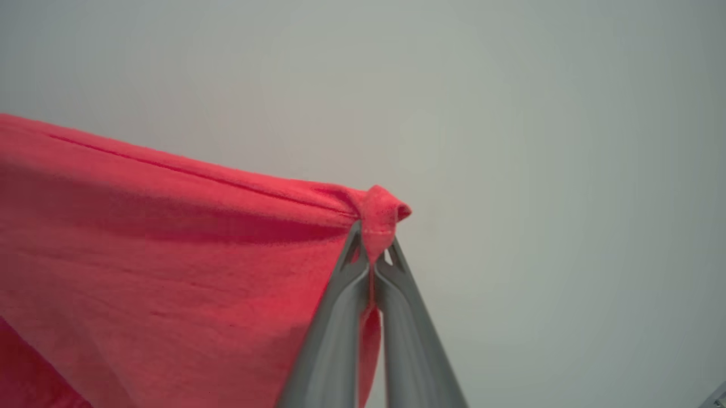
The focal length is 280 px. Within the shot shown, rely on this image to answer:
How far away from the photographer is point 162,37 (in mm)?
190

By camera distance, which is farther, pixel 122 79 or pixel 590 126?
pixel 590 126

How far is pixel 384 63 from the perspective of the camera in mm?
215

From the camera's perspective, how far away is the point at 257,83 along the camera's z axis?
0.197m

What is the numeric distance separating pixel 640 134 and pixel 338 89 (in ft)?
0.945

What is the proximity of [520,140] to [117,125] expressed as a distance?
0.328m

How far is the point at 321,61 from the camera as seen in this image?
0.645 ft

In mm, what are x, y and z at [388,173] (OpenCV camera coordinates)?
(22, -23, 227)

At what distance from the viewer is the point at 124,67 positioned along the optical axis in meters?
0.186

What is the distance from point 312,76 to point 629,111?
292 mm

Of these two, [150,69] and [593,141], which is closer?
[150,69]

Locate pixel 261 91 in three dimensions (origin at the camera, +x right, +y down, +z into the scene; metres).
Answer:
(-0.071, -0.078, 0.196)

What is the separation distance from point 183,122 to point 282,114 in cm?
7.7

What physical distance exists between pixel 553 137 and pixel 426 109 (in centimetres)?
13.3

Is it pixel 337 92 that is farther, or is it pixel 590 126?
pixel 590 126

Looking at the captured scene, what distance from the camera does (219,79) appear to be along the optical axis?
0.193 meters

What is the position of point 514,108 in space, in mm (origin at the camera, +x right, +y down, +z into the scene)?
(143, -87, 258)

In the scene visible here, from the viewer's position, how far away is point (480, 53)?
0.249 m

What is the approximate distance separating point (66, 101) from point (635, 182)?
0.486 m

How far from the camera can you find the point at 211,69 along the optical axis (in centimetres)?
19.0

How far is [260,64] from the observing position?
0.644 feet
